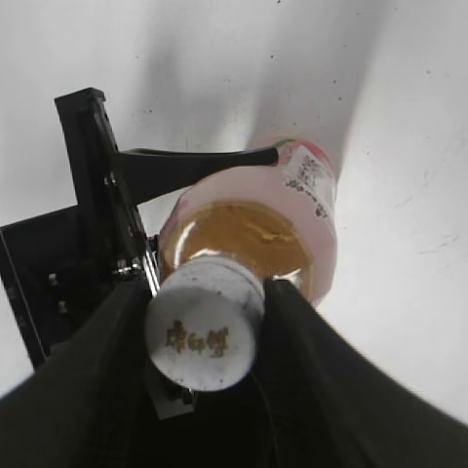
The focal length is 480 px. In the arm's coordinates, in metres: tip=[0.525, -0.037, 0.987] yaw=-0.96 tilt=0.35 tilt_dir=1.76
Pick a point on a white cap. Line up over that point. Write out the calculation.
White cap: pixel (203, 336)
Going straight down, the gripper lands at: (205, 316)
Error right in the picture ≈ 0.005 m
Error up in the picture ≈ 0.003 m
Picture right, in the arm's axes = (cos(yaw), sin(yaw)) = (cos(-0.96), sin(-0.96)) = (0.574, -0.819)
Picture up, in the arm's axes = (-sin(yaw), cos(yaw)) = (0.819, 0.574)
Move = error right × picture right + error up × picture up = 0.005 × (0.574, -0.819) + 0.003 × (0.819, 0.574) = (0.005, -0.002) m
Target = tip + move = (0.525, -0.037) + (0.005, -0.002) = (0.530, -0.039) m
Distance to move = √(0.005² + (-0.002)²) = 0.005 m
Lined up before the move (within 0.02 m)? 0.005 < 0.02, so yes
